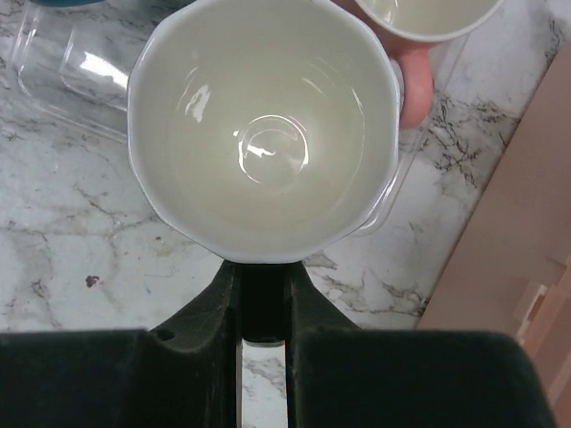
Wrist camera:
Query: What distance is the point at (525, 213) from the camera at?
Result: 226 millimetres.
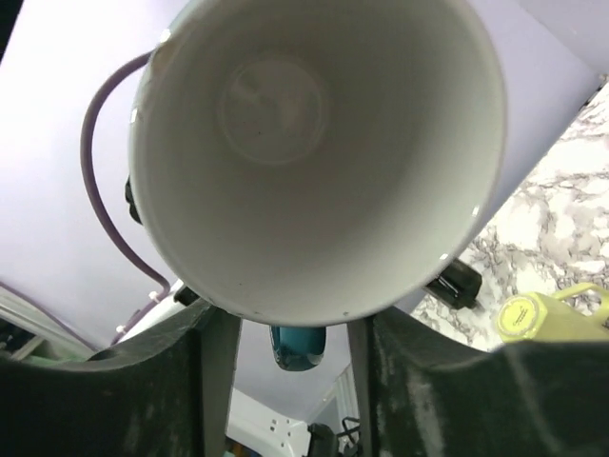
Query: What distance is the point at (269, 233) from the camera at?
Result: 121 millimetres.
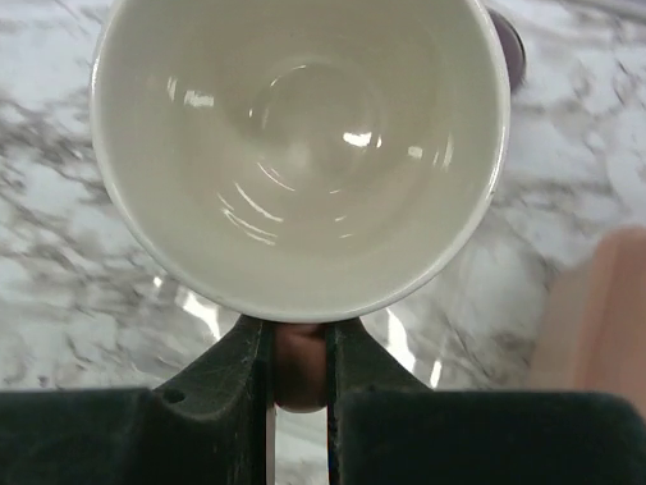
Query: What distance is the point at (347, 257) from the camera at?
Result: 119 millimetres.
